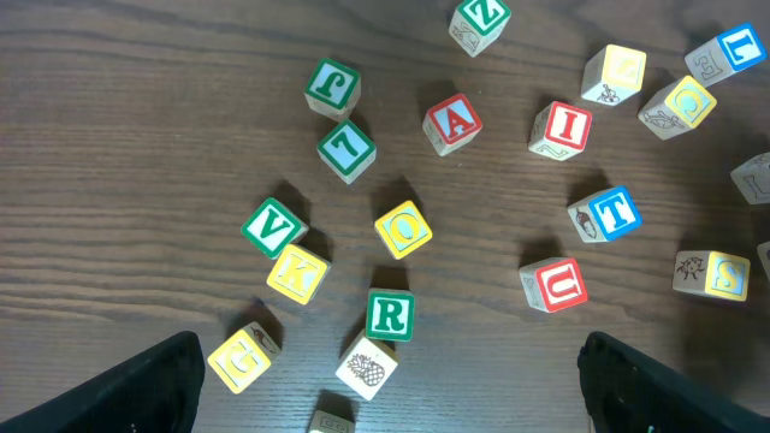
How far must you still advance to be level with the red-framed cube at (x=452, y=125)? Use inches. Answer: ~7.8 inches.
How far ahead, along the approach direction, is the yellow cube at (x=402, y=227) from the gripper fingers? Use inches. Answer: ~6.3 inches.
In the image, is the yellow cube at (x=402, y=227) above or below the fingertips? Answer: Above.
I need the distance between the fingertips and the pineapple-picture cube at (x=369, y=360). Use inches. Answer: ~6.5 inches.
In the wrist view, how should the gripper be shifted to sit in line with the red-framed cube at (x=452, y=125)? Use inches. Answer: Right: 1.8 inches / up: 0.4 inches.
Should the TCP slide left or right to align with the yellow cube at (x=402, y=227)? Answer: Right.
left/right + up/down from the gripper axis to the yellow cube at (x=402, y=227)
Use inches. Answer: Right: 0.4 inches / down: 1.9 inches.
